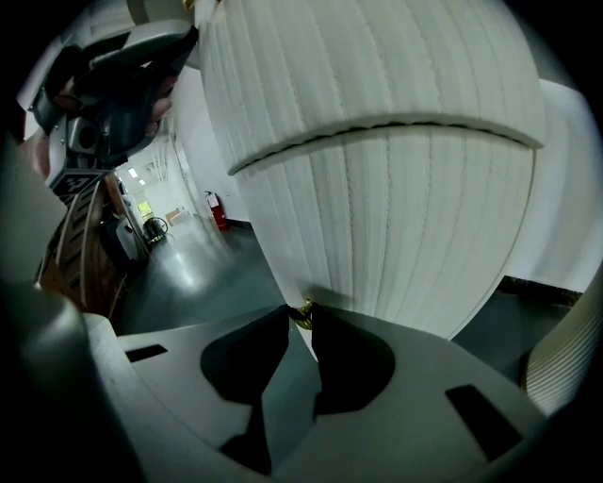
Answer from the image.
the surface at (234, 243) camera range (meters)	1.25
red extinguisher pixel	(218, 212)
depth reading for the surface at (192, 129) (meters)	1.28
